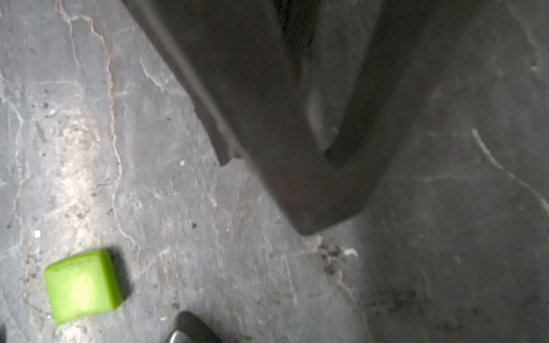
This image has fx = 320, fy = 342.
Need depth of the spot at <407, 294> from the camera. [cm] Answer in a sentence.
From where the picture was taken, the spot at <407, 294> is about 10.3 centimeters away.
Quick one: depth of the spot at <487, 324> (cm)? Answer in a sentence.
The distance from the camera to the spot at <487, 324> is 10.6 centimeters.
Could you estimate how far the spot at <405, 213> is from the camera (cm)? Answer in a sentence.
From the lens, the spot at <405, 213> is about 10.5 centimeters away.
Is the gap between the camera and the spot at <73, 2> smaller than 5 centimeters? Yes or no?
No.
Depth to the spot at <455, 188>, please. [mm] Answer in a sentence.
The spot at <455, 188> is at a depth of 107 millimeters.
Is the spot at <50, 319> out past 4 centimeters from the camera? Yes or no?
Yes.
